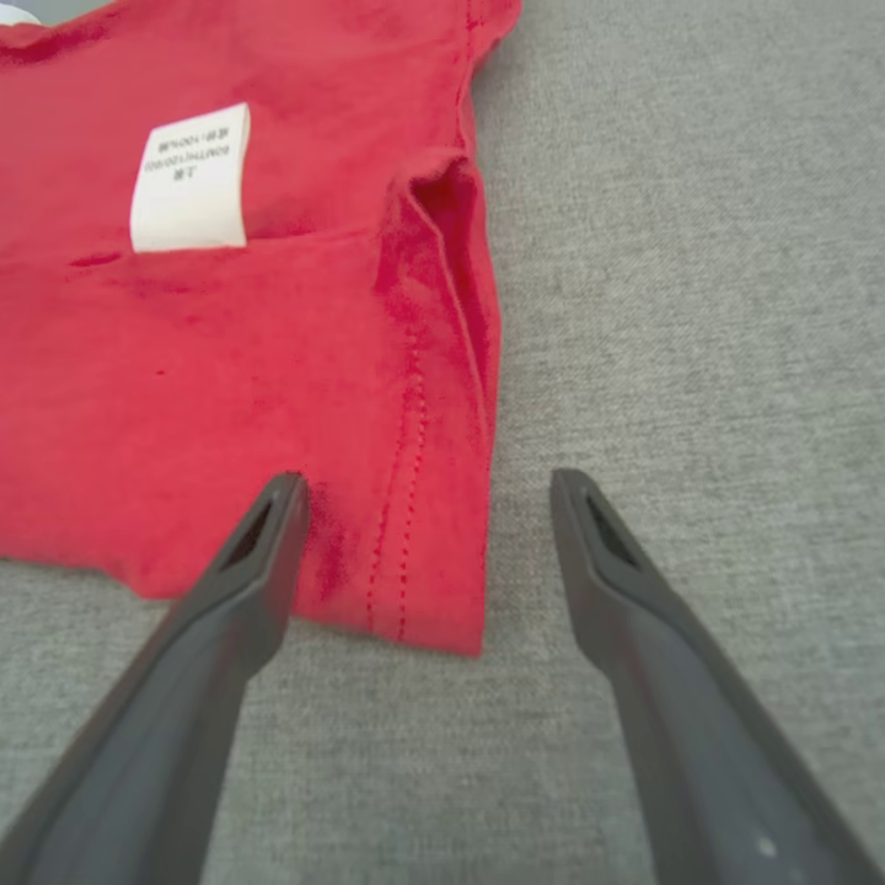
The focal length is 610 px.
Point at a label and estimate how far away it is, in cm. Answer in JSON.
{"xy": [192, 177], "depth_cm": 13.4}
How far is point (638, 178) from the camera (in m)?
0.15
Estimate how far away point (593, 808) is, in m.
0.09
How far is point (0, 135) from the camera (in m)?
0.21
